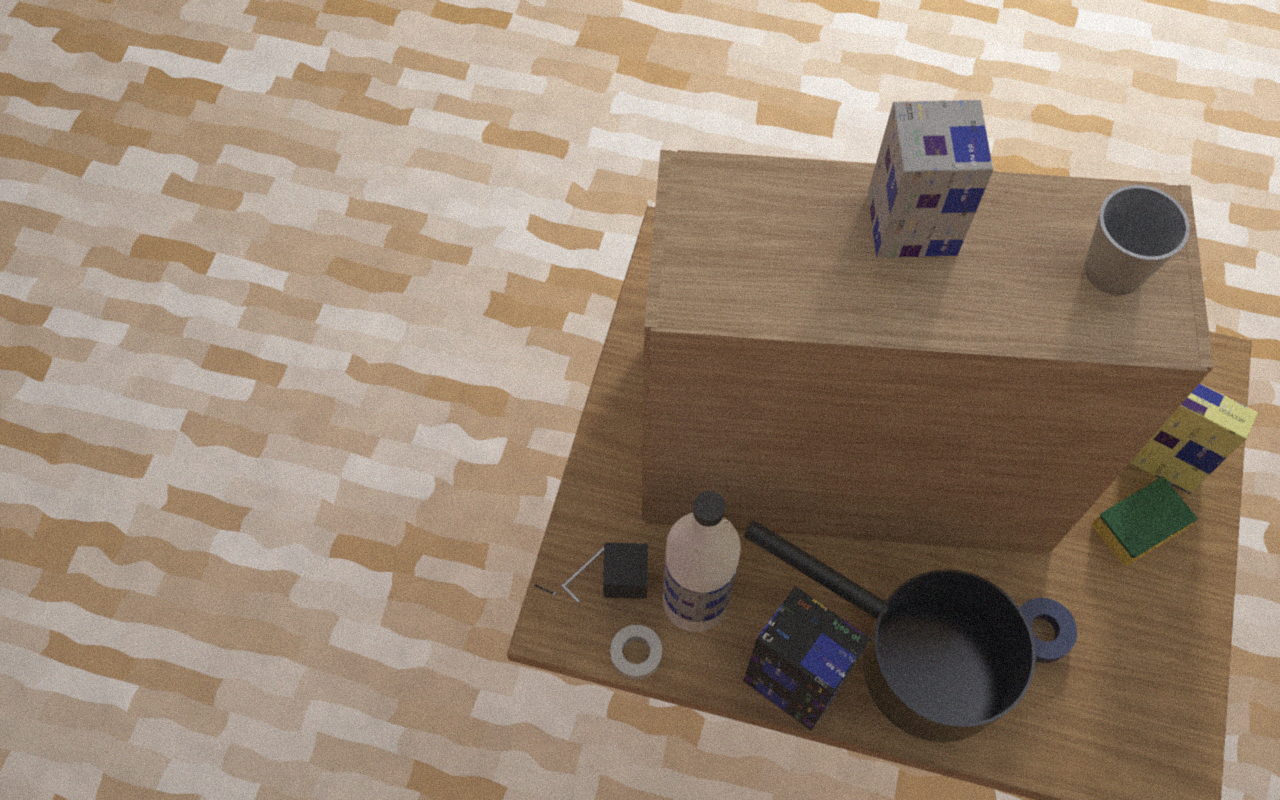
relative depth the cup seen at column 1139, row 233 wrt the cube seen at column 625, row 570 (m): -0.34
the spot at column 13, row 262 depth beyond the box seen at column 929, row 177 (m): 1.41
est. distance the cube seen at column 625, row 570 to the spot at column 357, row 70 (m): 1.58
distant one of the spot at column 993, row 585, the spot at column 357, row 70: spot at column 357, row 70
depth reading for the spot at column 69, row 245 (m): 2.47
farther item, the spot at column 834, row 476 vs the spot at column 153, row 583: spot at column 153, row 583
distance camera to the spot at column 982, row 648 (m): 1.47
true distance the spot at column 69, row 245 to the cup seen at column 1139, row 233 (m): 2.03
